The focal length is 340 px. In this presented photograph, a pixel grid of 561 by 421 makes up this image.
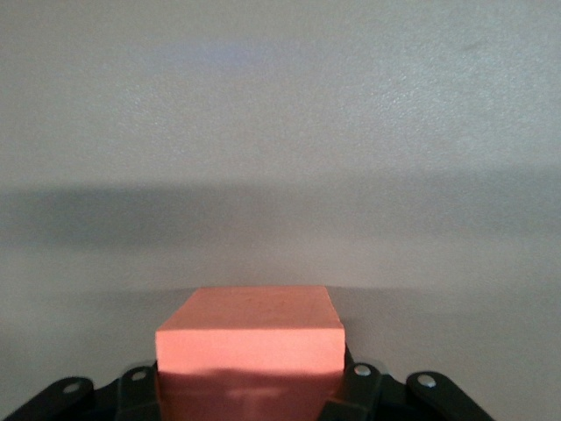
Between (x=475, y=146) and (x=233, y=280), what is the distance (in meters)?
0.128

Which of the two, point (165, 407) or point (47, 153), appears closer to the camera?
point (165, 407)

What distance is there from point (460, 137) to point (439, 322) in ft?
0.290

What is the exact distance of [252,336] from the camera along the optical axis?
0.106 meters

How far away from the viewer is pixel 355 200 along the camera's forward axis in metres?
0.157

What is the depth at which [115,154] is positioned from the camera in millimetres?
159

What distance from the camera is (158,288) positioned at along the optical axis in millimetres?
170

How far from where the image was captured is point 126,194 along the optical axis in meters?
0.162

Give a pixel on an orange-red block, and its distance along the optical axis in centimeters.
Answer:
[249, 338], 10.6 centimeters

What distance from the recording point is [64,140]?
159 mm

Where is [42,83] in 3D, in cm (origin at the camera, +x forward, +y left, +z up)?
(15.5, 11.1, 5.9)

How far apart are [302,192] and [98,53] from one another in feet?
0.366

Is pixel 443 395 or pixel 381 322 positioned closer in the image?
pixel 443 395

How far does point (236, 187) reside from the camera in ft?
0.521

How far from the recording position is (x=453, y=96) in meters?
0.147

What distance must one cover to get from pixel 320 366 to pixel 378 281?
0.066 metres

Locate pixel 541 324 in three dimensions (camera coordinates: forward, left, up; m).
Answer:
(0.162, -0.125, -0.055)

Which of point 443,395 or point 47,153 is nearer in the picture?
point 443,395
